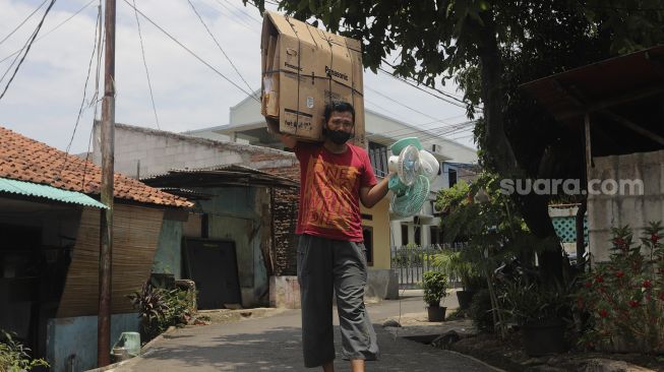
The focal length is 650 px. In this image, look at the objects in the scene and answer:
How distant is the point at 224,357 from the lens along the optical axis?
720 cm

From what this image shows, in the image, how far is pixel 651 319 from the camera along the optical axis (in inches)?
212

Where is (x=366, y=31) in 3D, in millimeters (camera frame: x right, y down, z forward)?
(430, -1929, 8031)

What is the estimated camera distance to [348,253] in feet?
12.5

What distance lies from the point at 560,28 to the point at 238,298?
34.9 ft

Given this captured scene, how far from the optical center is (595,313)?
5.70 metres

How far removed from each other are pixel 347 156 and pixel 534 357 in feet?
12.4

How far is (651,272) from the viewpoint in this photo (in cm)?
552

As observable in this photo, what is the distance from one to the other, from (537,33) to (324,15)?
349 centimetres

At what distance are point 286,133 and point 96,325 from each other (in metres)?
9.25

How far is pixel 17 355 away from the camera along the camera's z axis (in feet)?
25.7

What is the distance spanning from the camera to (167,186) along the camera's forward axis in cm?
1535

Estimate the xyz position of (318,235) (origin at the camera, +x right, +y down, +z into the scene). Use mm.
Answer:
(-77, 288, 3768)

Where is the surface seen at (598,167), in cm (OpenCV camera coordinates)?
(263, -19, 638)

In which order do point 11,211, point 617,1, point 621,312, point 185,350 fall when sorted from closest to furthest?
point 621,312
point 617,1
point 185,350
point 11,211

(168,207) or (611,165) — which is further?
(168,207)

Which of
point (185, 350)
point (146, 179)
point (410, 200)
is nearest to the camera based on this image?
point (410, 200)

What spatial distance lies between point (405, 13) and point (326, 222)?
438 centimetres

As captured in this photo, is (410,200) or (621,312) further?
(621,312)

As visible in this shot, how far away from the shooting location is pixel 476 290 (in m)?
12.6

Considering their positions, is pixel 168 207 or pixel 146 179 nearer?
pixel 168 207

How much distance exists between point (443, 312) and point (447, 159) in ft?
71.3

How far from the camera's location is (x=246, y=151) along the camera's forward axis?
742 inches
